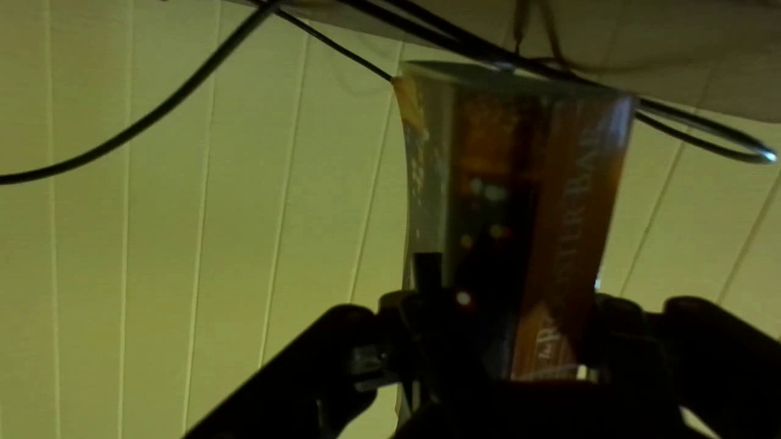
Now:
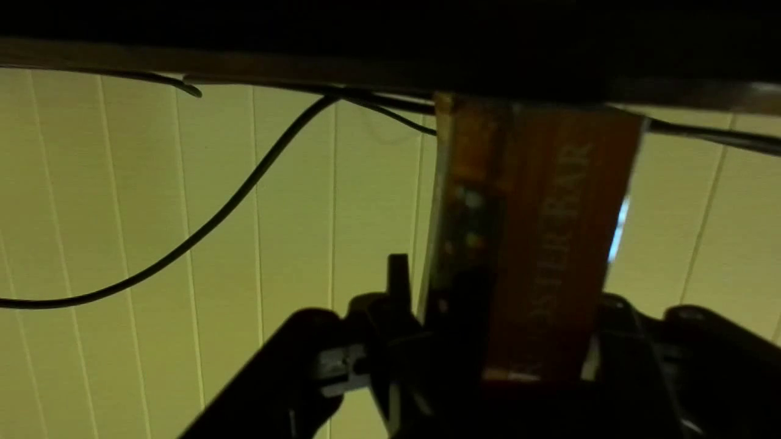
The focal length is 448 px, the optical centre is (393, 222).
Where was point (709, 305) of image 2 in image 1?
[642, 300]
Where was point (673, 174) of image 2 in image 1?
[629, 168]
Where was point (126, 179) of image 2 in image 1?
[65, 89]
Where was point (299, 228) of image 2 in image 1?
[251, 170]
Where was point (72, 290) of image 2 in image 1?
out of view
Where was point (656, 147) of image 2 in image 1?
hidden
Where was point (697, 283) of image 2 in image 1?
[634, 278]
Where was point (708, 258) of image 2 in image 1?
[648, 255]
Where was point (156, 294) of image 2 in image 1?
[82, 221]
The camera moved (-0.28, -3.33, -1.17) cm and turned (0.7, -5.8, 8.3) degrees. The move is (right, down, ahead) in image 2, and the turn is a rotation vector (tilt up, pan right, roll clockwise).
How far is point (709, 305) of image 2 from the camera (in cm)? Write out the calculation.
Same point in image 1: (642, 300)
Lens distortion: small
Corrected for the turn = (642, 300) rotated by (-0.7, 5.8, -8.3) degrees = (715, 268)
Parallax in y = 268 - 305 = -37 px
Pixels from centre = 268 - 222 = 46 px
Depth = (focal length * move down - pixels from centre * move ahead) / parallax = (448 * (-3.33) - 46 * (-1.17)) / (-37) = (-1491.84 - (-53.82)) / (-37) = -1438.02 / (-37) = 38.9 cm
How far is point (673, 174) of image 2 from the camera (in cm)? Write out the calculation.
Same point in image 1: (629, 168)
Lens distortion: small
Corrected for the turn = (629, 168) rotated by (-0.7, 5.8, -8.3) degrees = (679, 132)
Parallax in y = 132 - 174 = -42 px
Pixels from centre = 132 - 222 = -90 px
Depth = (focal length * move down - pixels from centre * move ahead) / parallax = (448 * (-3.33) - (-90) * (-1.17)) / (-42) = (-1491.84 - 105.3) / (-42) = -1597.14 / (-42) = 38.0 cm
